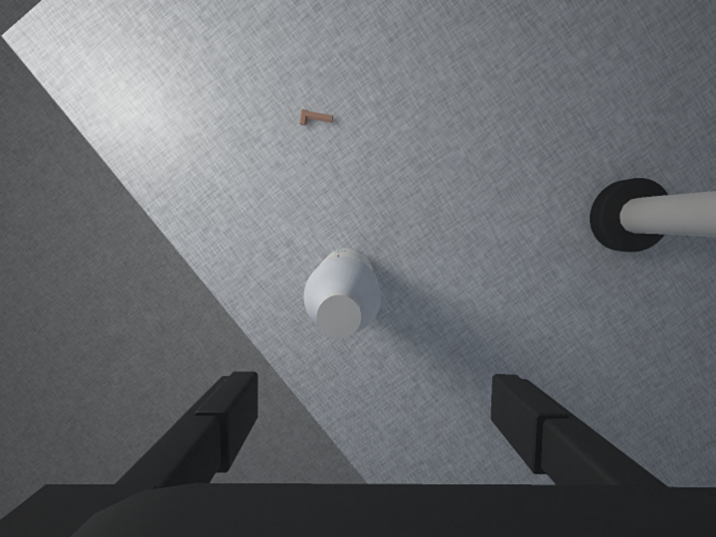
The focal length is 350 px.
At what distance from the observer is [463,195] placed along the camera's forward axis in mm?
436

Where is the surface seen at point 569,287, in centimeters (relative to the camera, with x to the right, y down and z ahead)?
(27.5, 2.5, 45.1)

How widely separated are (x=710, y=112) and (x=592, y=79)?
0.505 ft

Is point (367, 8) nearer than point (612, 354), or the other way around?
point (367, 8)

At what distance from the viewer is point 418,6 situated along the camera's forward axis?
16.08 inches

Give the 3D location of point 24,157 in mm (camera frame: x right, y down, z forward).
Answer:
(-1116, -371, 1161)

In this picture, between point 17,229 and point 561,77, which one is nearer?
point 561,77

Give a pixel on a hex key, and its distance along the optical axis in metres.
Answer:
(314, 116), 0.415 metres

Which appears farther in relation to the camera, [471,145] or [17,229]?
[17,229]

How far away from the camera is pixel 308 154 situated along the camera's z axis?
42.8 centimetres

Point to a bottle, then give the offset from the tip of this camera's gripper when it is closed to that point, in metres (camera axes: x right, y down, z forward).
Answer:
(341, 304), offset (-0.018, -0.026, 0.097)

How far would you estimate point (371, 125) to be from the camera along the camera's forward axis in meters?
0.425

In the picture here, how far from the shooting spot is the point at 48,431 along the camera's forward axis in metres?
1.280

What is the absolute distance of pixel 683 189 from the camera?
43.7 centimetres

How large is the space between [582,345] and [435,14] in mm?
455

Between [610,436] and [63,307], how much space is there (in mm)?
1577

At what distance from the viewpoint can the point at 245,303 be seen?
45.0cm

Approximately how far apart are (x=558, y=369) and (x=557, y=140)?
296mm

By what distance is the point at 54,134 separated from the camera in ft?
3.783
